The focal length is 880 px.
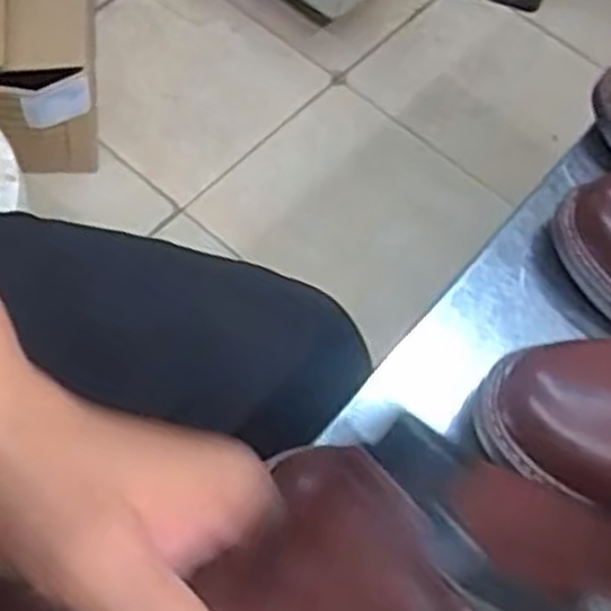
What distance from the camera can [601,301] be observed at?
46.7cm

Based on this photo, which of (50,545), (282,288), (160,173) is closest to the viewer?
(50,545)

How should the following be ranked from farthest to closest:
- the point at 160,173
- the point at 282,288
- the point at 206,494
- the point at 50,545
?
1. the point at 160,173
2. the point at 282,288
3. the point at 206,494
4. the point at 50,545

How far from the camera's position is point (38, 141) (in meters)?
1.22

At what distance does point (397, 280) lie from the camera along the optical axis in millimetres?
1361

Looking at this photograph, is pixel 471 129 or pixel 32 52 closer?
pixel 32 52

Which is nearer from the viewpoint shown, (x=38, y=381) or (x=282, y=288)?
(x=38, y=381)

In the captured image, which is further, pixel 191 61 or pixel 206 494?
pixel 191 61

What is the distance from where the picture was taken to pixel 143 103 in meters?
1.46

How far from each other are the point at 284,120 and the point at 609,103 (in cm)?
92.8

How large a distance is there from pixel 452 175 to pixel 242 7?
1.614ft

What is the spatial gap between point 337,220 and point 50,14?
0.54 m

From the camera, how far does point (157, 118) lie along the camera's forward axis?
1.44m

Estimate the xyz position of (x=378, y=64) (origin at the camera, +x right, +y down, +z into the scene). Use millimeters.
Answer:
(132, -440, 1593)

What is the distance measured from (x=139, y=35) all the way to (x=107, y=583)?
1451 millimetres

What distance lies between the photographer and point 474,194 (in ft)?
4.77

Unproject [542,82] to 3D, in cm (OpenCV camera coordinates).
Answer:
(42.7, -40.5, 160.4)

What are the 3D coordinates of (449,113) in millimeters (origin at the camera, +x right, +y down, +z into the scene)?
(250, -337, 1542)

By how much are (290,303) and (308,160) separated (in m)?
0.87

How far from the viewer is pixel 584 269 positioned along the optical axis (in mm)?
469

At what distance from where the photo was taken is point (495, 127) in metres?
1.54

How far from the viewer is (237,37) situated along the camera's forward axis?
151.6 centimetres

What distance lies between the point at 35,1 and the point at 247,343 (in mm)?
948
